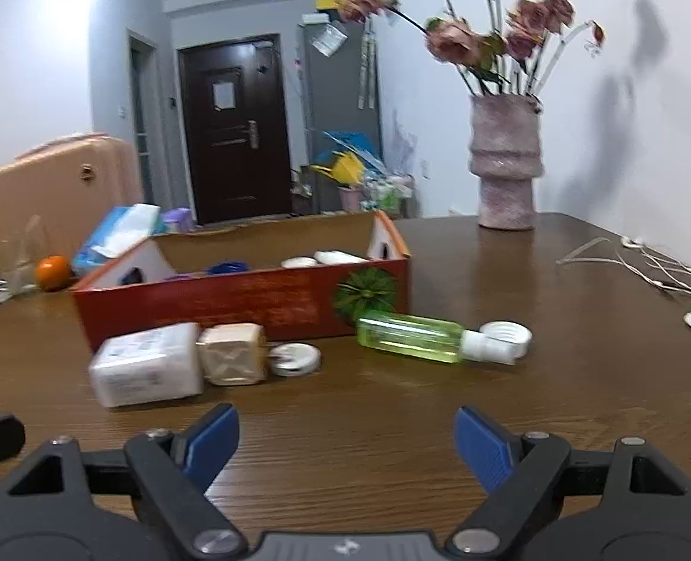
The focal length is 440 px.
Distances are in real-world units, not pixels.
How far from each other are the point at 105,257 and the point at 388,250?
38.7 centimetres

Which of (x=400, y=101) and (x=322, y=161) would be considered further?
(x=322, y=161)

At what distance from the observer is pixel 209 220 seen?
498.1cm

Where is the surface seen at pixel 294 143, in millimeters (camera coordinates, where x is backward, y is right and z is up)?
(-4792, -569, 1549)

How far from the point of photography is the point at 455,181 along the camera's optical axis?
1.671 meters

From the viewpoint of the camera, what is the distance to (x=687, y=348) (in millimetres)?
314

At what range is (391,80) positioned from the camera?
2601 millimetres

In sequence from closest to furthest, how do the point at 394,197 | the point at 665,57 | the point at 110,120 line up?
the point at 665,57 < the point at 394,197 < the point at 110,120

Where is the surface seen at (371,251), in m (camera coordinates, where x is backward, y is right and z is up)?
(-0.605, 0.036, 0.039)

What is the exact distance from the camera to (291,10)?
425.8 centimetres

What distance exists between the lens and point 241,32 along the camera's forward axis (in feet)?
14.065

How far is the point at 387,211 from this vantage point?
2.252 meters

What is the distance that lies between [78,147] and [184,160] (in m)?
4.437

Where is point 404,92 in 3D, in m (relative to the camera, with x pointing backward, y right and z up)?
(-2.296, 0.325, 1.055)

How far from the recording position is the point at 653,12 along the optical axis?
0.469 meters

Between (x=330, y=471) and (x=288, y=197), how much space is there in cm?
490.3

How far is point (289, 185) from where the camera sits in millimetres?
4951

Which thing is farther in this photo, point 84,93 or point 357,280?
point 84,93

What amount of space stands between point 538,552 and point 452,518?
172mm

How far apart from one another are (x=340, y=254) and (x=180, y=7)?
4.801 metres

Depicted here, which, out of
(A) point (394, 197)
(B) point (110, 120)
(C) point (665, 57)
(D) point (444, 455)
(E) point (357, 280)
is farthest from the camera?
(B) point (110, 120)

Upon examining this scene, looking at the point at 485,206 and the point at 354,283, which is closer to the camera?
the point at 354,283

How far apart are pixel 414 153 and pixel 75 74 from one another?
7.565 ft
